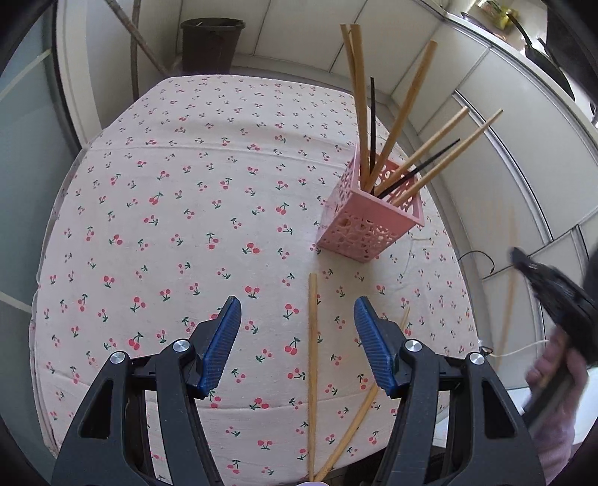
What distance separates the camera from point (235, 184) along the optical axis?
0.27 meters

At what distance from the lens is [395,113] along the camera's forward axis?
3.553 feet

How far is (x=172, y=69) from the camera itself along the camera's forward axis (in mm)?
604

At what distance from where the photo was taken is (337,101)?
1.426ft

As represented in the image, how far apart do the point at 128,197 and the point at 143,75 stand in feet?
2.34

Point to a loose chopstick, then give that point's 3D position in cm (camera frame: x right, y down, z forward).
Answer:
(313, 374), at (1.4, 12.4, 19.5)

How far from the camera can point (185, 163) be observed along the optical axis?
25.5 cm

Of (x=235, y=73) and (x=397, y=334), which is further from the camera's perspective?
(x=235, y=73)

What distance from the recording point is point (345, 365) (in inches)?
8.34

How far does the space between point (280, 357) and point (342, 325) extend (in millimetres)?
74

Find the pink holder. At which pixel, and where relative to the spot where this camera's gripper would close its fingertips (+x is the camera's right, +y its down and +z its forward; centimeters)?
(368, 228), offset (6.7, -5.0, 8.3)

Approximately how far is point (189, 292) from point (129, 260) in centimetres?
7.4

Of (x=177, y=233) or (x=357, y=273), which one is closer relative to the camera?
(x=177, y=233)

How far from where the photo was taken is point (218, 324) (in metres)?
0.09

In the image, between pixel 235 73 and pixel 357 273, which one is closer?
pixel 357 273

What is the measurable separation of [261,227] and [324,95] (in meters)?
0.37

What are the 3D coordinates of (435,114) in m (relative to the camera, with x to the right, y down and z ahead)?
(0.630, -0.594, 0.797)

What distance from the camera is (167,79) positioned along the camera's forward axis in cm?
33.2

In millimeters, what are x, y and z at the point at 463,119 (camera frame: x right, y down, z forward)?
(672, -508, 656)

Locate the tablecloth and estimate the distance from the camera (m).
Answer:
(168,224), 0.217 m
